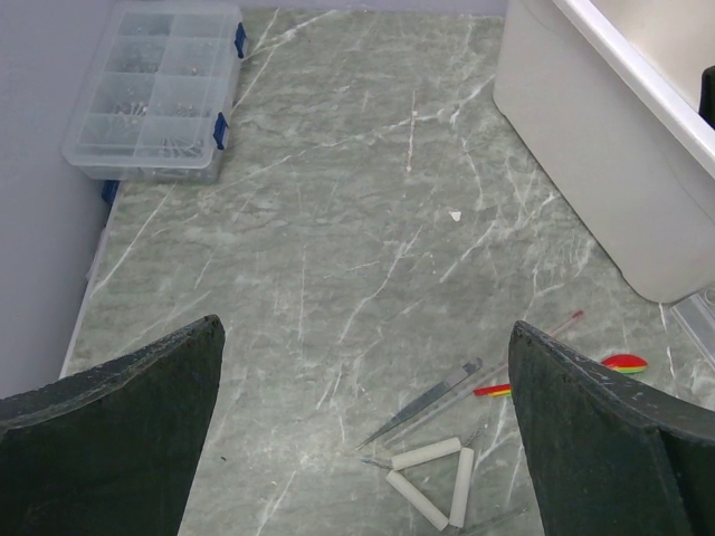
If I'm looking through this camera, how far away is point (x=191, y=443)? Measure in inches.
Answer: 5.0 in
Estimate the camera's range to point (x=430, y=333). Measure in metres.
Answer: 0.407 m
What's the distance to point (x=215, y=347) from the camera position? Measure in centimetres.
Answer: 14.4 cm
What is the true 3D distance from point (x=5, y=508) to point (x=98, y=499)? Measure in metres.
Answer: 0.022 m
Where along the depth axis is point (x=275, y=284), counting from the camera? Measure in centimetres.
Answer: 43.4 cm
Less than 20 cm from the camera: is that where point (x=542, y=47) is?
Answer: no
